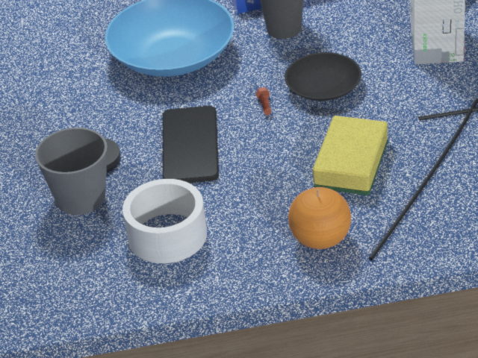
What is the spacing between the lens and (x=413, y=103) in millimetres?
1896

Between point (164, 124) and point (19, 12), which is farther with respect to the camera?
point (19, 12)

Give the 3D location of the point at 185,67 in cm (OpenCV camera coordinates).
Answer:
(-6.9, -14.5, 192.9)

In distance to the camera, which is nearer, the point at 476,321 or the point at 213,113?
the point at 213,113

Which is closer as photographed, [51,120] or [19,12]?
[51,120]

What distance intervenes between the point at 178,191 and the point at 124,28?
0.371 metres

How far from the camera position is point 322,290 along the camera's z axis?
5.438 ft

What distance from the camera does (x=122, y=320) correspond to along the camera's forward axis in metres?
1.648

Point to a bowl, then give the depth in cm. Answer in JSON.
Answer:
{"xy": [323, 76], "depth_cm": 194.8}

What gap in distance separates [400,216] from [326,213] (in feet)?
0.367

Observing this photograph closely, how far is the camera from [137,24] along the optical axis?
204.6 cm

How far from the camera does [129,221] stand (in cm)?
169.9

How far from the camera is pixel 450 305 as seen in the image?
2.563 meters

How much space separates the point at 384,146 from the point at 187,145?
244mm

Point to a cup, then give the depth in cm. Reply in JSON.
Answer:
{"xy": [75, 157], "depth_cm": 181.1}

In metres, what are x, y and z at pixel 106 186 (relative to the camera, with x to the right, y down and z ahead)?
(-0.162, 0.009, 1.824)

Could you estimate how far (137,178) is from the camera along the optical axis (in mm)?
1830

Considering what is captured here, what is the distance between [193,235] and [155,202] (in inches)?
3.23

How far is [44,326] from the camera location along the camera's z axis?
1651 mm
